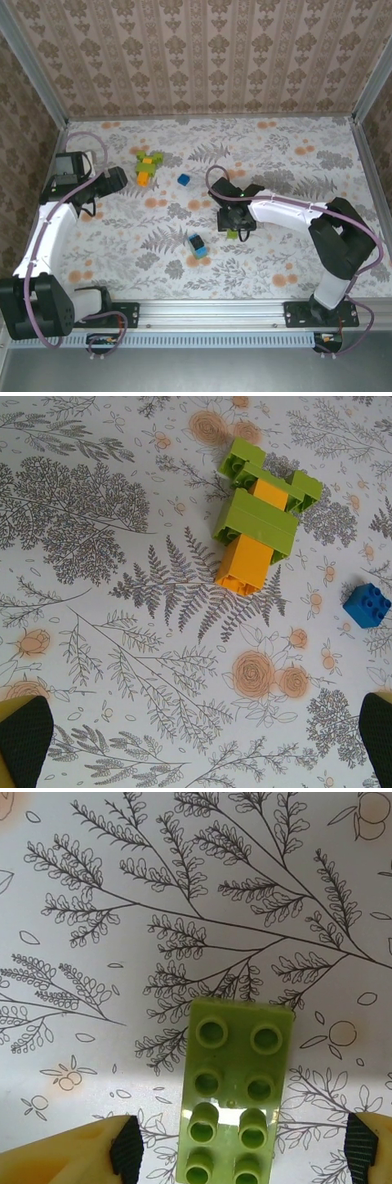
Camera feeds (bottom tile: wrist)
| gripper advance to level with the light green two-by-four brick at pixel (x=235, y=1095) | 2 cm |
